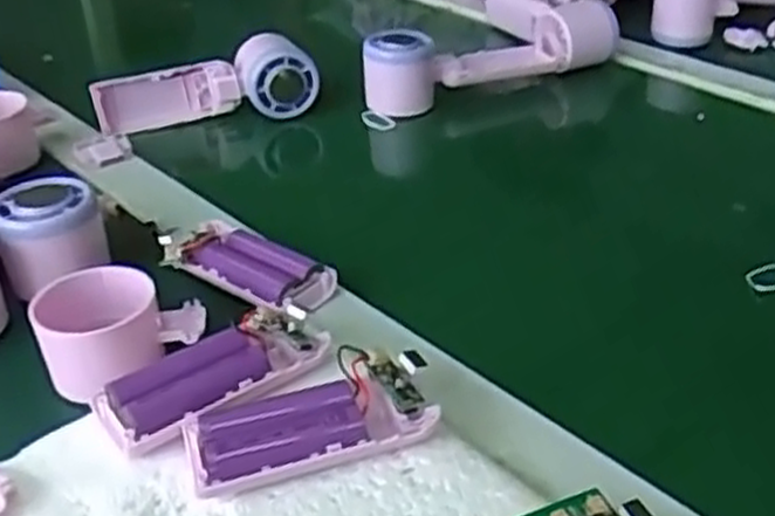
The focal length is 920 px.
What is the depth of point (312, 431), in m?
0.387
